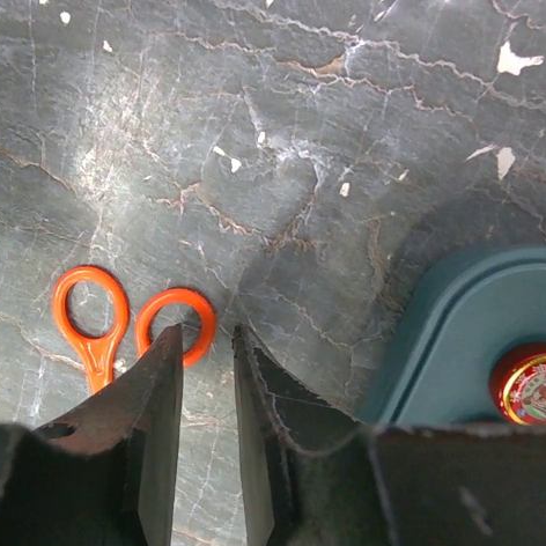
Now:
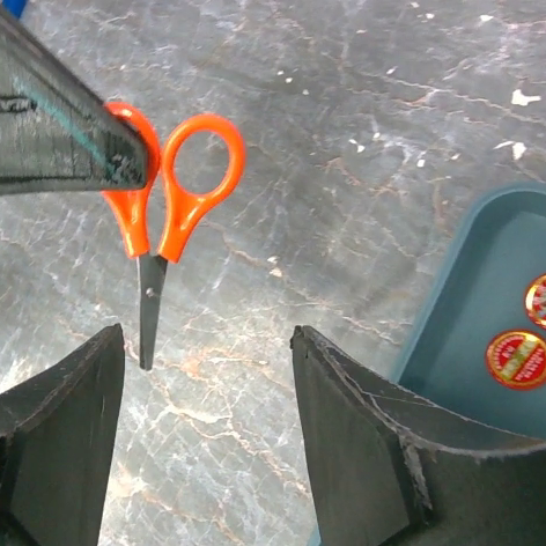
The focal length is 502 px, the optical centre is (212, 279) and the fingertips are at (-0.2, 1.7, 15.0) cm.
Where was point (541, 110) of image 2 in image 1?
[545, 85]
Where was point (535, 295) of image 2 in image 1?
[514, 388]
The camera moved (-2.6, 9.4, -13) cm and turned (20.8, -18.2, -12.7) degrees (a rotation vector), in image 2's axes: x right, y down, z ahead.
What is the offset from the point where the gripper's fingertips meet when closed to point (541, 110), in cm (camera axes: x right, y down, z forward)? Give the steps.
Match in image 1: (545, 85)
Lens distortion: small
Without the rotation = (545, 85) rotated by (-20.8, 18.2, 12.7) degrees = (844, 363)
Disparity in x = 844 − 541 = 303 px
Pixels from centre = 844 − 212 = 632 px
Depth = (focal length × move right − pixels from centre × move ahead) ÷ disparity = (502 × (-2.6) − 632 × (-13)) ÷ 303 = (-1305.2 − (-8216)) ÷ 303 = 6910.8 ÷ 303 = 22.8 cm
Right of the camera ≈ 15.1 cm
Down from the camera ≈ -7.8 cm
From the fingertips = (right, down, depth) − fingertips = (15.1, -7.8, 22.8) − (-0.2, 1.7, 15.0) = (15.3, -9.5, 7.8) cm
Is that point where the fingertips would close? no
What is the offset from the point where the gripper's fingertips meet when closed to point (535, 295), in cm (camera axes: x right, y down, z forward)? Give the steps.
Match in image 1: (514, 388)
Lens distortion: small
Without the rotation = (514, 388) rotated by (-20.8, 18.2, 12.7) degrees = (837, 829)
Disparity in y = 829 − 295 = 534 px
Pixels from centre = 829 − 279 = 550 px
Depth = (focal length × move down − pixels from centre × move ahead) ÷ disparity = (502 × 9.4 − 550 × (-13)) ÷ 534 = (4718.8 − (-7150)) ÷ 534 = 11868.8 ÷ 534 = 22.2 cm
Right of the camera ≈ 14.4 cm
Down from the camera ≈ 0.7 cm
From the fingertips = (right, down, depth) − fingertips = (14.4, 0.7, 22.2) − (-0.2, 1.7, 15.0) = (14.6, -1.0, 7.2) cm
Is that point where the fingertips would close? no
